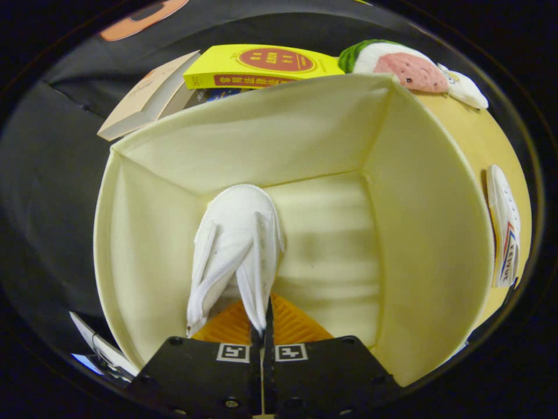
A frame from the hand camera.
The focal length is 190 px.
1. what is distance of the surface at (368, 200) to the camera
0.197 meters
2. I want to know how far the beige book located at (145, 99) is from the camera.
0.190 meters
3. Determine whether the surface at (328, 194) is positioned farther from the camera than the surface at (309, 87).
yes
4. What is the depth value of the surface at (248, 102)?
0.078 meters
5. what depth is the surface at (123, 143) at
0.081 meters
